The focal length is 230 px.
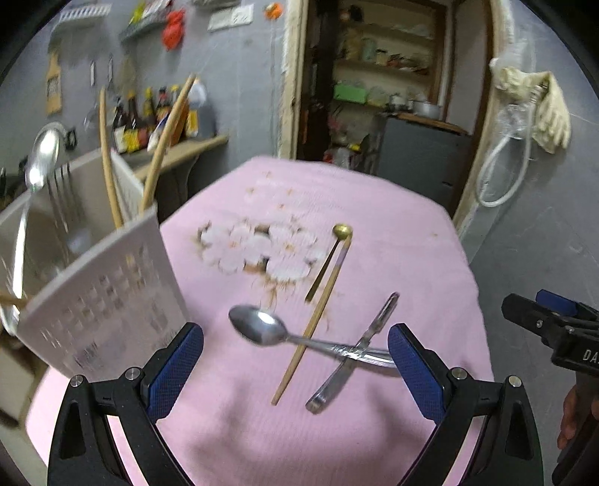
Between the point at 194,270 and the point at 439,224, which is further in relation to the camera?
the point at 439,224

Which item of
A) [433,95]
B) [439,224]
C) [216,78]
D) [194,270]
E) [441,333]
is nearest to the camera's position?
[441,333]

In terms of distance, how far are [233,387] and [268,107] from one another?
80.4 centimetres

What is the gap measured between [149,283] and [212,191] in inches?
12.21

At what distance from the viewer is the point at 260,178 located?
42.5 centimetres

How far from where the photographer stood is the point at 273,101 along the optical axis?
0.644 metres

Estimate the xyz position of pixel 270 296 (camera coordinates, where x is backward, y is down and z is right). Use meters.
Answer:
(-0.240, 0.037, -0.027)

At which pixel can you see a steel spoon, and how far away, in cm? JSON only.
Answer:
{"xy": [262, 331], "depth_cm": 19.8}

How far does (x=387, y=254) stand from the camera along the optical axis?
0.301 m

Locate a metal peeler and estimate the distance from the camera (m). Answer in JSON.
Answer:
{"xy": [334, 382], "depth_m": 0.173}

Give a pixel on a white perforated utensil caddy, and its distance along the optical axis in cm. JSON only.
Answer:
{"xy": [101, 295], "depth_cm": 8.9}

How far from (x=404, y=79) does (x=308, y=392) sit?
2.162 m

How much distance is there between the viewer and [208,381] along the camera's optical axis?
16.5 cm

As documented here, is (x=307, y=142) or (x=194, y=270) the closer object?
(x=194, y=270)

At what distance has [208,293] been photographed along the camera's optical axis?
0.774ft

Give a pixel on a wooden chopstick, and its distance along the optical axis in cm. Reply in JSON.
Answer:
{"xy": [315, 322], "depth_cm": 21.9}

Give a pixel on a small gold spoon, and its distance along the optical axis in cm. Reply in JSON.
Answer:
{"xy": [330, 258], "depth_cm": 28.9}

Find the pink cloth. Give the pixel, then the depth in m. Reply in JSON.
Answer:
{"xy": [374, 232], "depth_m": 0.338}

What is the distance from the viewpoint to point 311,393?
166mm

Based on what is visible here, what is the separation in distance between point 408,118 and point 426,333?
1046 millimetres

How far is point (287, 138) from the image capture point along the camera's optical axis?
2.410 feet

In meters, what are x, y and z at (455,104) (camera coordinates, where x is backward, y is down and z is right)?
(-1.002, -1.068, 1.088)

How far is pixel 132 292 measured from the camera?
10.9cm
